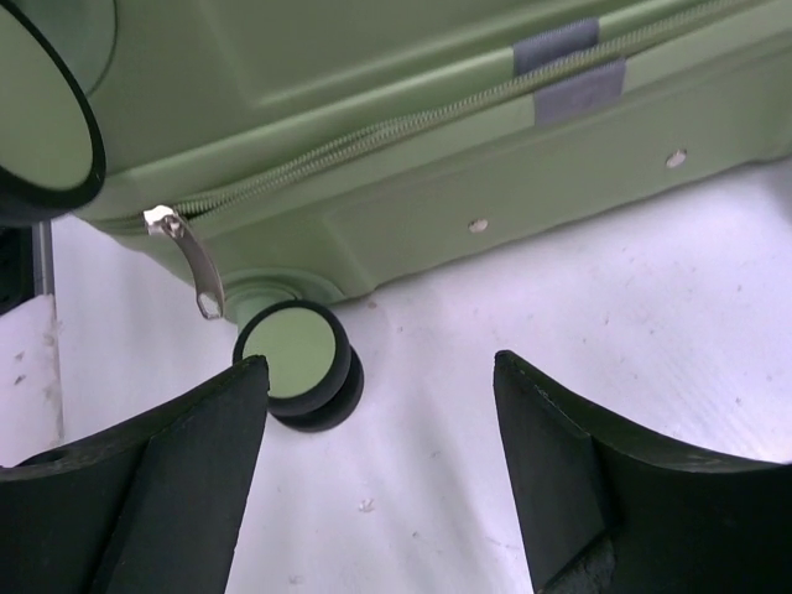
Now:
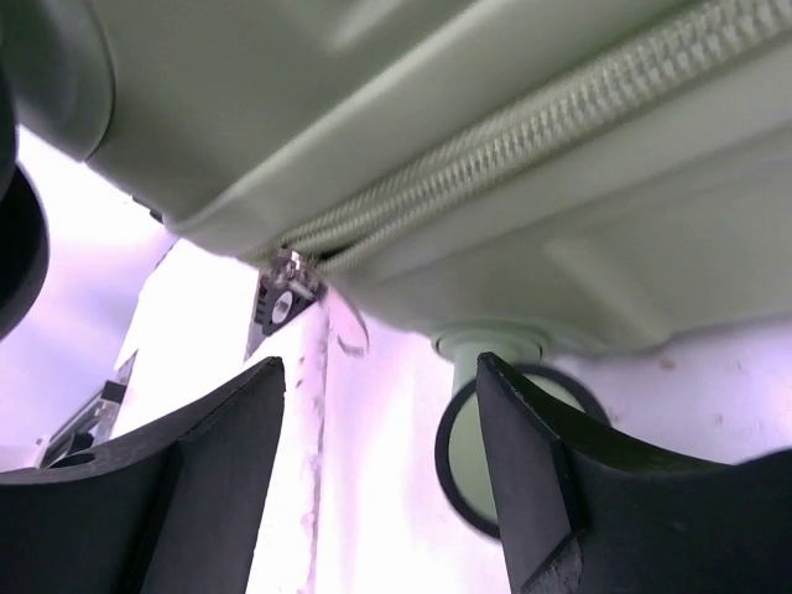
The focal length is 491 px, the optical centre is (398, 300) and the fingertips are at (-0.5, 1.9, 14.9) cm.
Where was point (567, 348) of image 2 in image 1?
[314, 296]
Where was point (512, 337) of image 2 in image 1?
[277, 290]
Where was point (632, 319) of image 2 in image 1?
[361, 275]
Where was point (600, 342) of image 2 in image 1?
[340, 293]
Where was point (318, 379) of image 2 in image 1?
[49, 371]
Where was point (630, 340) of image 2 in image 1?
[356, 291]
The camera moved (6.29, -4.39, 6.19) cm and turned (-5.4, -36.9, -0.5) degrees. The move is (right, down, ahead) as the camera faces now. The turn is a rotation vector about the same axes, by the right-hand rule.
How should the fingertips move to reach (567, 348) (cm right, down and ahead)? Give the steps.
Same point in image 1: (314, 296)
Lens distortion: small
Without the rotation = (314, 296) rotated by (5.4, 36.9, 0.5) degrees = (651, 246)
Shift in y = 246 − 348 = -102 px
Pixels from centre = 246 − 300 = -54 px
Depth = (focal length × move down − pixels from centre × move ahead) ÷ shift = (491 × (-4.39) − (-54) × 6.19) ÷ (-102) = (-2155.49 − (-334.26)) ÷ (-102) = -1821.23 ÷ (-102) = 17.9 cm
Right of the camera = (x − centre x) × depth ÷ focal length = (567 − 398) × 17.9 ÷ 491 = 6.2 cm
Down from the camera = (y − centre y) × depth ÷ focal length = (348 − 300) × 17.9 ÷ 491 = 1.7 cm
From the fingertips = (right, down, depth) − fingertips = (6.2, 1.7, 17.9) − (-0.5, 1.9, 14.9) = (6.7, -0.2, 3.0) cm
Would closing now pinch that exact spot? no
